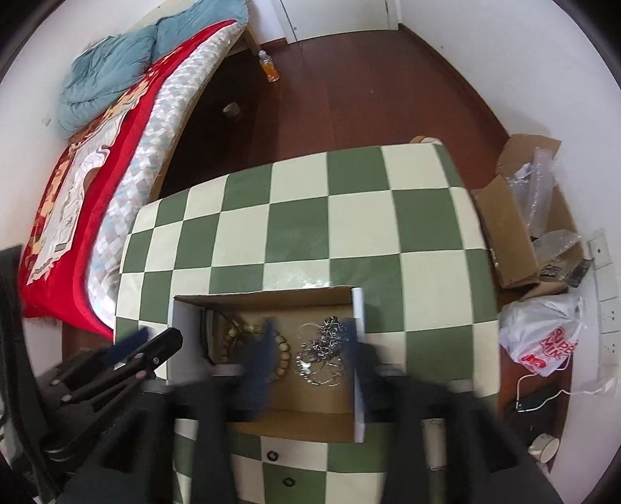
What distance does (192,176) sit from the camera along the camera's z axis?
103.4 cm

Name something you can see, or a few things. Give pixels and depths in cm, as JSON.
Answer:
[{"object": "checkered table", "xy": [294, 232], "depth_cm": 28.0}, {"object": "beads", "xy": [281, 347], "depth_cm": 23.6}]

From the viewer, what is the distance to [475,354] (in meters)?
0.189

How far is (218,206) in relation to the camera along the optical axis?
32.5cm

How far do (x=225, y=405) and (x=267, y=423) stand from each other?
0.472 feet

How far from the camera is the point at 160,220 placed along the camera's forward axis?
1.171ft

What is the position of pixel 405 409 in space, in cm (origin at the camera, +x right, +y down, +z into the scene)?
(3.0, 4.6, 6.0)

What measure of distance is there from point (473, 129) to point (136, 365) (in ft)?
4.081

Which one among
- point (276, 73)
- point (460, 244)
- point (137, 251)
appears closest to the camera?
point (460, 244)

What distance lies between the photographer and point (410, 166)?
26.8 cm

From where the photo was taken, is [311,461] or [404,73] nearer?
[311,461]

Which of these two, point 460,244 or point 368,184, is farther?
point 368,184

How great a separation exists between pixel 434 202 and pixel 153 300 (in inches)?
16.27

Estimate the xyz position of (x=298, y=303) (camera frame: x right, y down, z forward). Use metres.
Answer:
(-0.010, 0.038, 0.228)

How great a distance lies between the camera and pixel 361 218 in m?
0.264

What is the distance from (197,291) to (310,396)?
19.4cm

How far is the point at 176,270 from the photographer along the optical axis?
12.34 inches

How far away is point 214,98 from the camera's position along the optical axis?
1.272 metres
